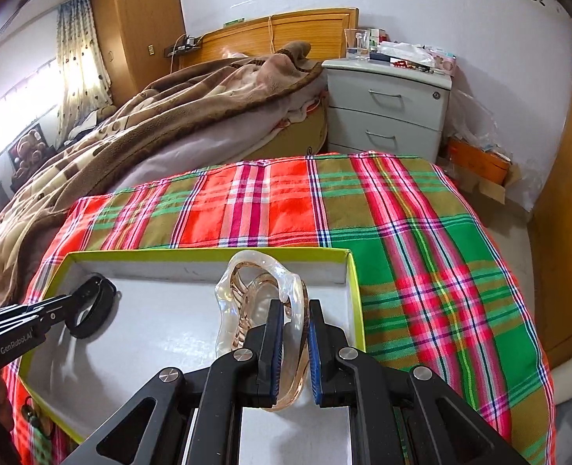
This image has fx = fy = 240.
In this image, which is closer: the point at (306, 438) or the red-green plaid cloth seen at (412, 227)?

the point at (306, 438)

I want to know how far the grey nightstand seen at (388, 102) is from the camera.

approximately 23.5 inches

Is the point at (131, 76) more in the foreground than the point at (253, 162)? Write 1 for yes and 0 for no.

0

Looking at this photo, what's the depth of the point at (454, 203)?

approximately 8.0 inches

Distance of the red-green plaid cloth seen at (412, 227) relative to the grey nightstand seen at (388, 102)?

approximately 23.4 inches

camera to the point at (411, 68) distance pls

approximately 21.4 inches

